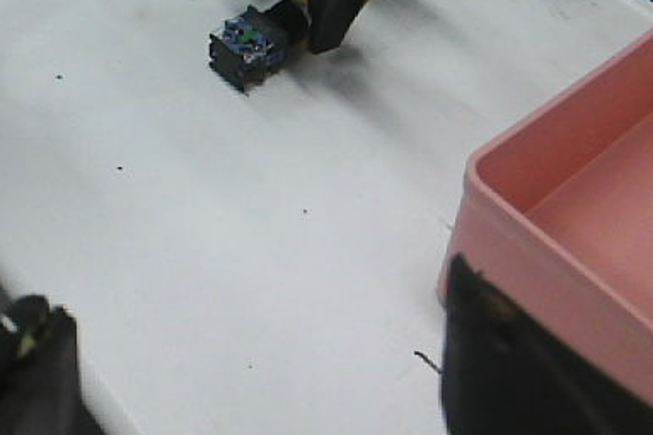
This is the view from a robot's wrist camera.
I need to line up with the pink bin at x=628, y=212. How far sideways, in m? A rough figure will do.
Looks like 0.22 m right.
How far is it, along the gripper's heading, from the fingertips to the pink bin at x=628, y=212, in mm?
Something like 335 mm.
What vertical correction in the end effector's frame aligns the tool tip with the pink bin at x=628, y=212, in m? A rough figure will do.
You'd move 0.15 m down.
